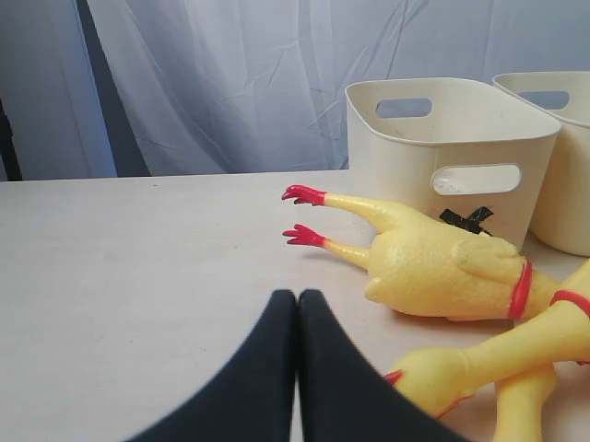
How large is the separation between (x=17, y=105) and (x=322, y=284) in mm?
891

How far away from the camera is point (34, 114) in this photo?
3.342 feet

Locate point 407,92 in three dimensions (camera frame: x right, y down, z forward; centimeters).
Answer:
(15.1, -14.4, 61.0)

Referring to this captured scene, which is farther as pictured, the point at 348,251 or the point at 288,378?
the point at 348,251

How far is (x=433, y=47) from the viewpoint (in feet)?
2.494

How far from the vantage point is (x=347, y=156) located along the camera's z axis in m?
0.857

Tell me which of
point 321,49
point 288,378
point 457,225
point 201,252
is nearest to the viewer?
point 288,378

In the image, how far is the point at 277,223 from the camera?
559 millimetres

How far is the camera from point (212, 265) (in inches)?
19.05

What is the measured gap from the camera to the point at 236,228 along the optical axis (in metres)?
0.550

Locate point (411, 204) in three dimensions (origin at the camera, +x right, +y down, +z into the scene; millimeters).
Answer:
(109, 4, 421)

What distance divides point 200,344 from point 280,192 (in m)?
0.289

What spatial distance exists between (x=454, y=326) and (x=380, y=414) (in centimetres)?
36.1

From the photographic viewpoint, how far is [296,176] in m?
0.684

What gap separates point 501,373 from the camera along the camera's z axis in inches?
11.52

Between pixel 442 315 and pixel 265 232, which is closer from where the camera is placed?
pixel 442 315

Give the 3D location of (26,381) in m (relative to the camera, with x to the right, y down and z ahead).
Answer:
(-0.207, 0.141, 0.355)

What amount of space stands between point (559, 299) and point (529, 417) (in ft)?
0.286

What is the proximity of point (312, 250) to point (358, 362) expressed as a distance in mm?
424

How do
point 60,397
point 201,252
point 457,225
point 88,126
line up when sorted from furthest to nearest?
point 88,126 > point 201,252 > point 457,225 > point 60,397

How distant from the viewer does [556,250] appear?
0.491 meters

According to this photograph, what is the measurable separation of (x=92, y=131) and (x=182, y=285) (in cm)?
70.3

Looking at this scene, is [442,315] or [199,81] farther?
[199,81]
